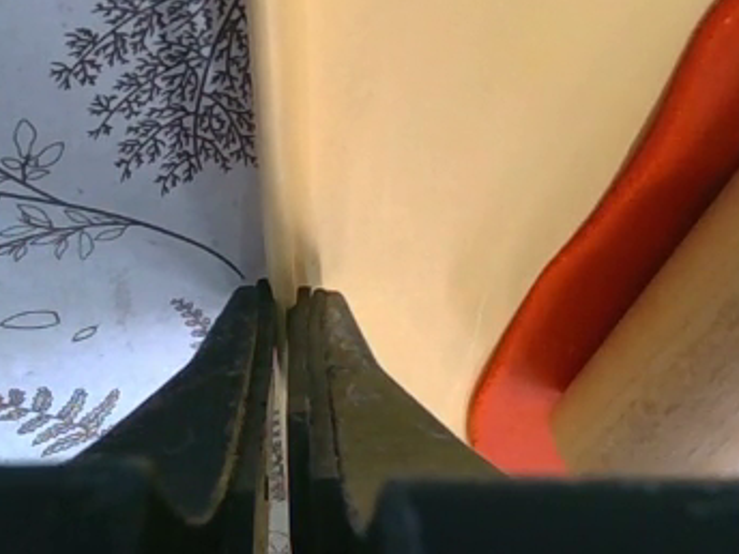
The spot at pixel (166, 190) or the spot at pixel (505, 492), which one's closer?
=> The spot at pixel (505, 492)
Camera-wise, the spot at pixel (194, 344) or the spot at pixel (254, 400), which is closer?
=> The spot at pixel (254, 400)
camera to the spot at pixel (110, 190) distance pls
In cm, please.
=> About 12.7 centimeters
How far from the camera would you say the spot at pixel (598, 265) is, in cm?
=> About 18.0 centimeters
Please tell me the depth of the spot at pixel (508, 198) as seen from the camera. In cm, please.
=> About 16.0 centimeters
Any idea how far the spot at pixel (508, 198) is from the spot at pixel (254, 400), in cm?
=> About 7.8 centimeters
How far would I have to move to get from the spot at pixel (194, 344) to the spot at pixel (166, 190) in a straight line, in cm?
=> About 3.4 centimeters
